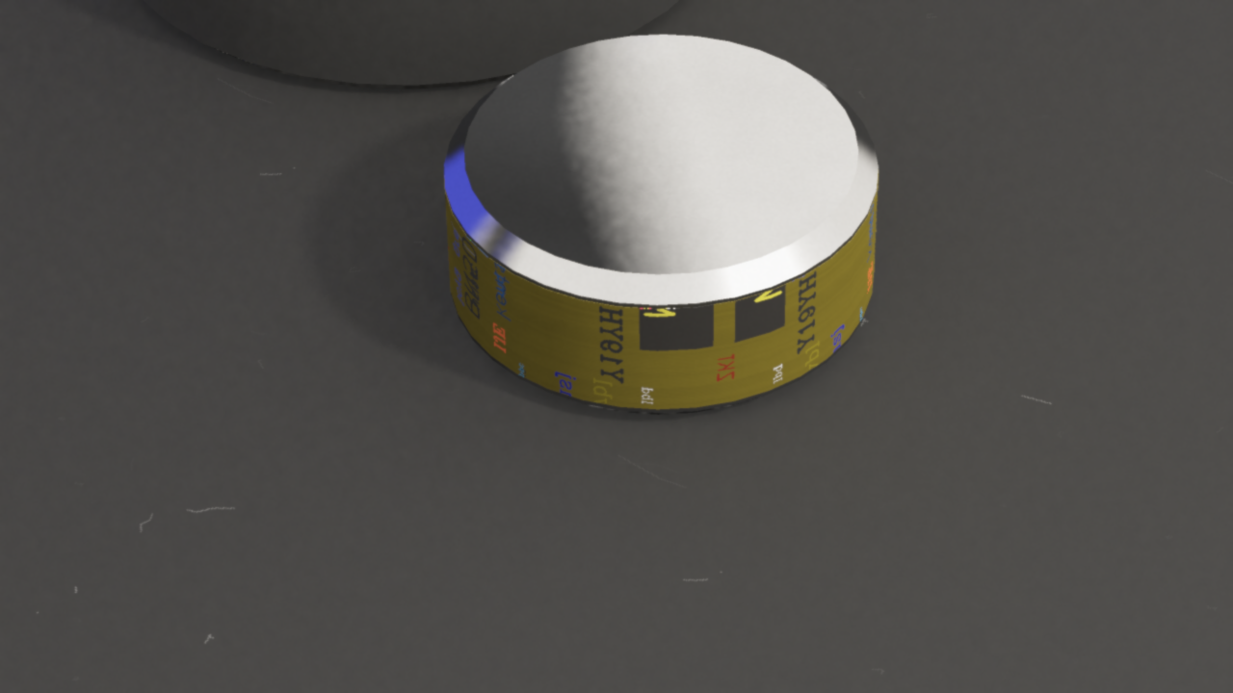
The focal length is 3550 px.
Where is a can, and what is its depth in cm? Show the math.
Position in the image: (661, 223)
Edge pixels: (447, 224), (876, 224)
Size in pixels = 876 - 447 = 429 px
True size ≈ 8.3 cm
Distance = focal length * true size / size in pixels = 3550 * 8.3 / 429 = 68.7 cm
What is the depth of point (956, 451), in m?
0.676
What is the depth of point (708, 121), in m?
0.698
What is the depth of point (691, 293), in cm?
66.2
